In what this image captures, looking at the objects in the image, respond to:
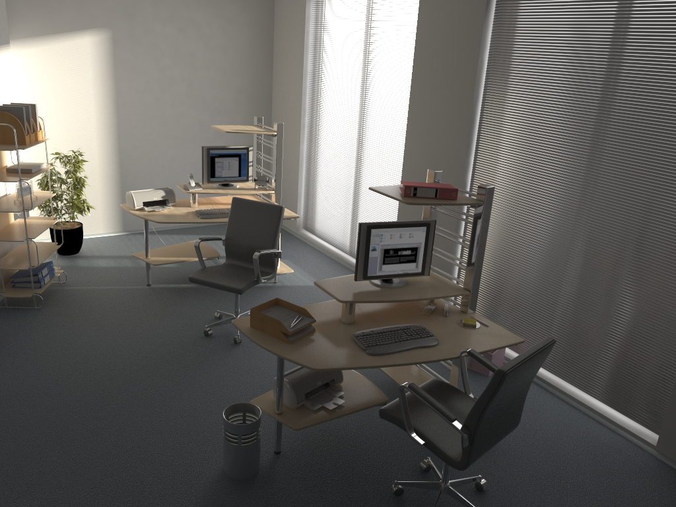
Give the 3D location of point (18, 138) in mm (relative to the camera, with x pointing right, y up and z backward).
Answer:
(-2597, 935, -4753)

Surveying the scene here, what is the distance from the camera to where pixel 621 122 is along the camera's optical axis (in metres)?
3.69

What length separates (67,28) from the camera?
6.13 meters

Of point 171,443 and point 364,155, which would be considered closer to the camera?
point 171,443

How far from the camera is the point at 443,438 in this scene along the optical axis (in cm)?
288

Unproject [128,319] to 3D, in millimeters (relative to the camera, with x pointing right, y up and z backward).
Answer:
(-1785, -559, -4985)

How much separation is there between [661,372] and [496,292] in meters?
1.39

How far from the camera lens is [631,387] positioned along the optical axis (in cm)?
386

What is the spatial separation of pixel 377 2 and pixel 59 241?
411 centimetres

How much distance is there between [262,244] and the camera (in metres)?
4.81

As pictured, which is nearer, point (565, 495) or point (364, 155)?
point (565, 495)

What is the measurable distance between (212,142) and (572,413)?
5229 mm

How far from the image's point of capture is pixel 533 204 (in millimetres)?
4354

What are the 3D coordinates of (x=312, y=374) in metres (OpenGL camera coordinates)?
(-0.15, -0.73, -3.53)

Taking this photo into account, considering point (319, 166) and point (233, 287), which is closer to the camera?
point (233, 287)

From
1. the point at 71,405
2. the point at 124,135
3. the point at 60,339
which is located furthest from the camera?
the point at 124,135

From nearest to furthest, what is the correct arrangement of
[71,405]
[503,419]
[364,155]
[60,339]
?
1. [503,419]
2. [71,405]
3. [60,339]
4. [364,155]

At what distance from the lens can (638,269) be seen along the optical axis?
372cm

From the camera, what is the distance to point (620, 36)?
3.64 meters

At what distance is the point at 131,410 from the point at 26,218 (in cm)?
260

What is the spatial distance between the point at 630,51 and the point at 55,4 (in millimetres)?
5445

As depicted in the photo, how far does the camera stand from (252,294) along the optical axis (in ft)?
18.5

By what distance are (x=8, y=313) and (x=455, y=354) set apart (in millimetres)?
3822
